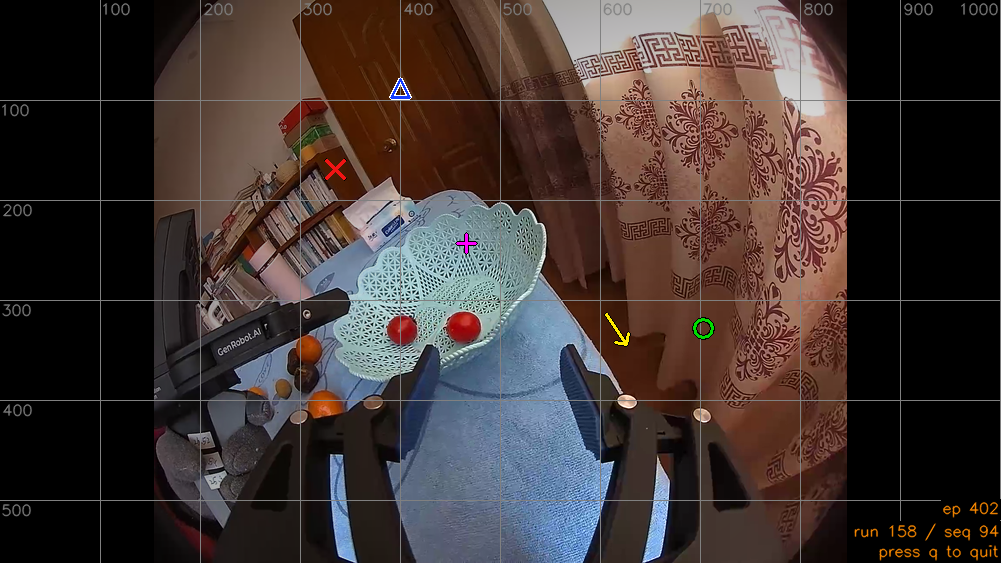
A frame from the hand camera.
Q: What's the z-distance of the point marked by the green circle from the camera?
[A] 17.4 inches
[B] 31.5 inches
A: [A] 17.4 inches
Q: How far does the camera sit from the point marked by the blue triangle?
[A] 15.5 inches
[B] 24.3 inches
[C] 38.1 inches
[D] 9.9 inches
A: [C] 38.1 inches
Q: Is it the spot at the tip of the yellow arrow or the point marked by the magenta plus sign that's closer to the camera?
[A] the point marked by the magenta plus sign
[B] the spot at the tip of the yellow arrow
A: [A] the point marked by the magenta plus sign
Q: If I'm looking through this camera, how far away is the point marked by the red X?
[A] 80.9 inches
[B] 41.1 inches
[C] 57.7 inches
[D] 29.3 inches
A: [B] 41.1 inches
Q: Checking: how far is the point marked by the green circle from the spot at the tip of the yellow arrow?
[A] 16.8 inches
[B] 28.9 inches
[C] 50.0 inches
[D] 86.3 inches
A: [A] 16.8 inches
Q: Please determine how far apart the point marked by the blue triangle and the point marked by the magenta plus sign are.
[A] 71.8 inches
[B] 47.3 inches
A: [B] 47.3 inches
